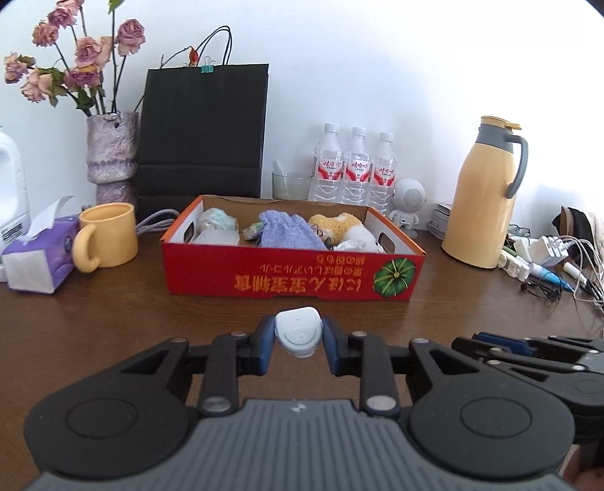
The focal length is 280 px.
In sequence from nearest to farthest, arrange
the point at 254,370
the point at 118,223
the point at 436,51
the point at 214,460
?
the point at 214,460
the point at 254,370
the point at 118,223
the point at 436,51

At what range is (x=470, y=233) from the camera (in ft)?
1.64

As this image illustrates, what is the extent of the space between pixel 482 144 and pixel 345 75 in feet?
1.10

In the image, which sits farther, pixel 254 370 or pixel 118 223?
pixel 118 223

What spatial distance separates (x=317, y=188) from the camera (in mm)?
598

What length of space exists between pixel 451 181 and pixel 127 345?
78.0 cm

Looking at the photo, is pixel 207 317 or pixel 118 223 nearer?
pixel 207 317

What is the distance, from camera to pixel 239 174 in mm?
509

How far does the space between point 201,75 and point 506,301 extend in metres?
0.69

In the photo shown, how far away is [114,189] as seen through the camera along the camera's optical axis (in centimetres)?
50.4

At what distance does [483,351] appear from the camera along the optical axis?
6.24 inches

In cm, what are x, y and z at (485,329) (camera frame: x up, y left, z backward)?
(-10.5, -25.5, -31.5)

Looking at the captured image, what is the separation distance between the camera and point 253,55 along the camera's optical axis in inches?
19.99

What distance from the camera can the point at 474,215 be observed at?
1.599ft

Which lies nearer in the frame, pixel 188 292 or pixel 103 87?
pixel 188 292

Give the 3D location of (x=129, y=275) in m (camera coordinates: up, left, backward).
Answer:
(-0.033, 0.241, -0.349)

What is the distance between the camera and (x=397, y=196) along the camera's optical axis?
0.61 meters

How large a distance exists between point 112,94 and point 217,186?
33.6cm

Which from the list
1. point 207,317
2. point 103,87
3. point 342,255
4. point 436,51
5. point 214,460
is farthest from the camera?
point 436,51

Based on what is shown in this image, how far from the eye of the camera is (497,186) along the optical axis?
0.44m

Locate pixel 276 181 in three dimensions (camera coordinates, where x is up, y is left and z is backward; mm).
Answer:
(151, 49, -586)

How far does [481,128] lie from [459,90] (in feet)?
0.66

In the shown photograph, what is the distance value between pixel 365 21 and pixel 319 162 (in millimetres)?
381
